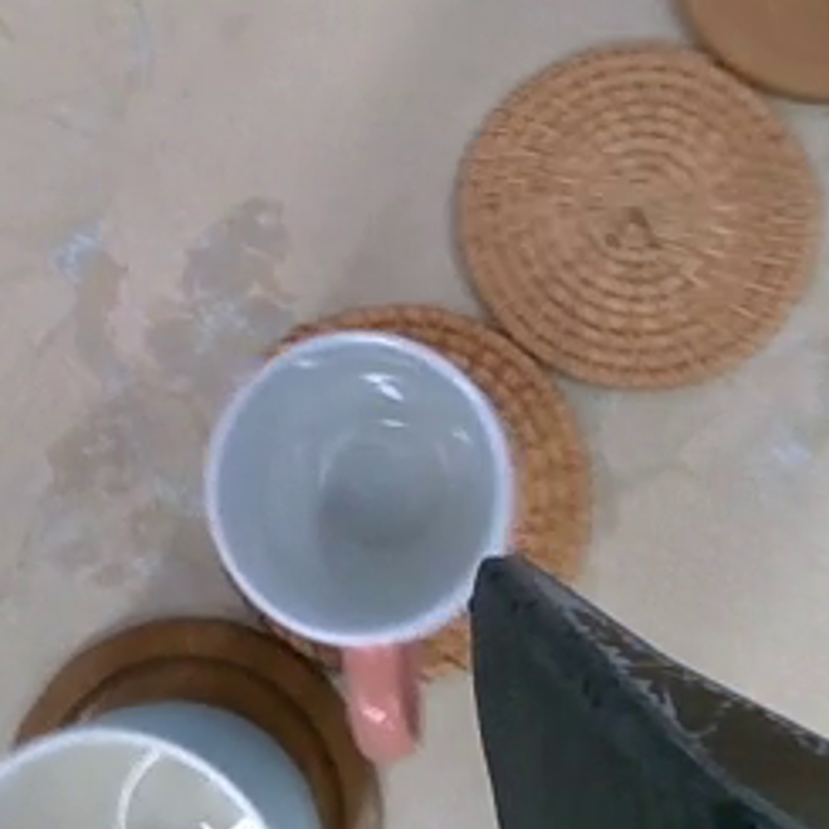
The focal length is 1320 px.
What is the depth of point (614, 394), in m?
0.374
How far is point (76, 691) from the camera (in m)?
0.383
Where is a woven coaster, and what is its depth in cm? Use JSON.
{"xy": [634, 194], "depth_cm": 37.3}
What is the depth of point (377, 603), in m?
0.305
